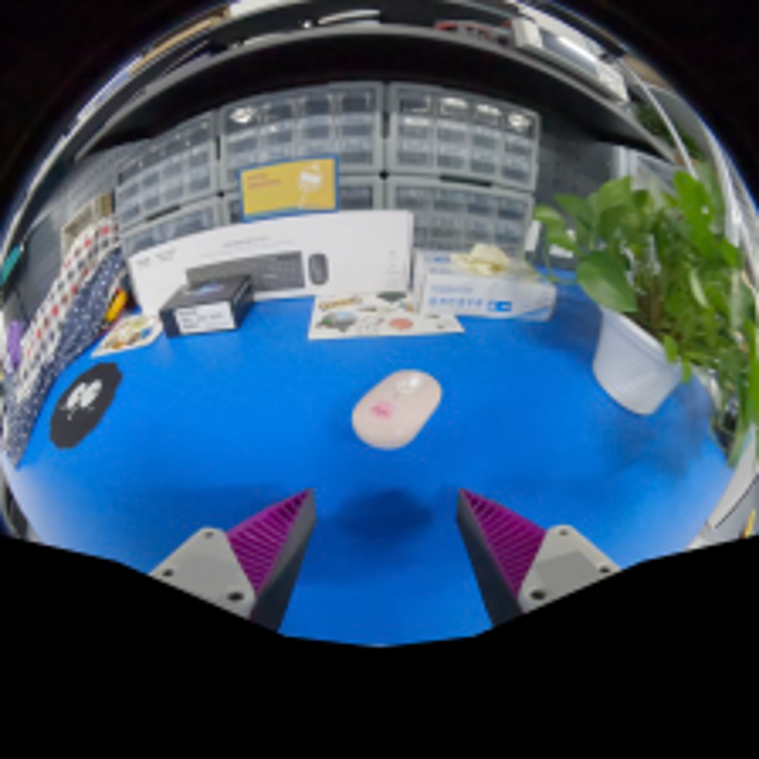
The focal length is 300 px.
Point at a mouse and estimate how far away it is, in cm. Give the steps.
Position in the image: (398, 408)
Edges: (375, 387), (418, 430)
Span in the image = √((418 - 375)² + (430 - 387)²) = 61 px
Actual span ≈ 5.4 cm
Distance = focal length · actual span / span in the image = 300 · 5.4 / 61 = 26.6 cm
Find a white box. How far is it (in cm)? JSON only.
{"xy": [442, 286], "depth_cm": 40.1}
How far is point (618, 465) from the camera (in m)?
0.22
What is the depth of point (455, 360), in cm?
35.1
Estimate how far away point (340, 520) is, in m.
0.20
